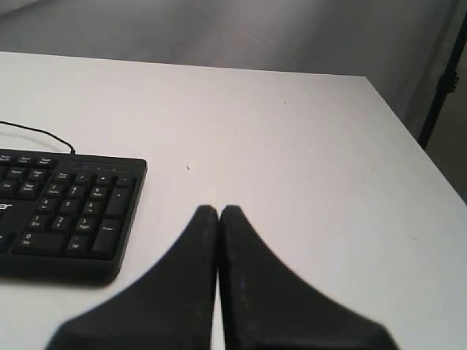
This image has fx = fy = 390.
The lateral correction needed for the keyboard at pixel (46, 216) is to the left.
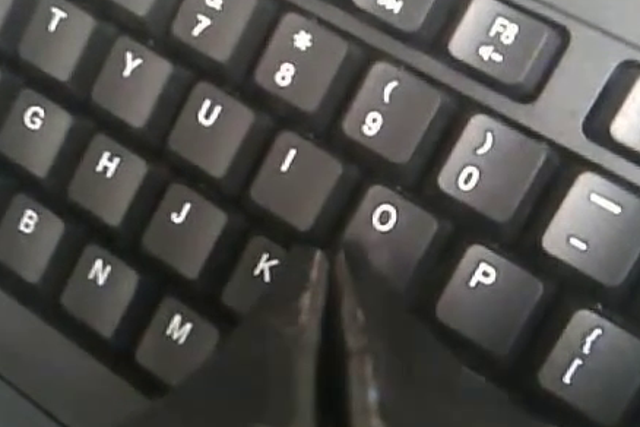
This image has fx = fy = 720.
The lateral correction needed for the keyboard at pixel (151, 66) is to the left.
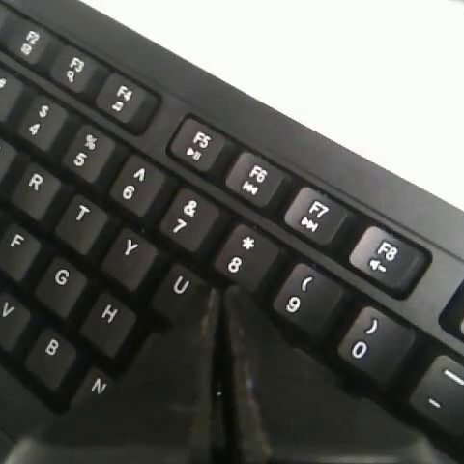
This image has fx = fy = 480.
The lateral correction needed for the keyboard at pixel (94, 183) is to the left.
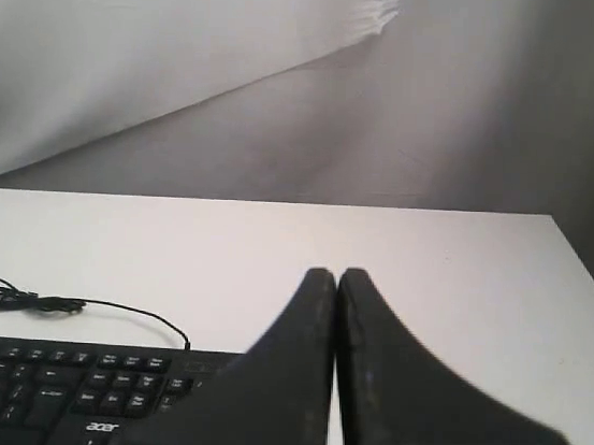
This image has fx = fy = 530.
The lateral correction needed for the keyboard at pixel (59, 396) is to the left.
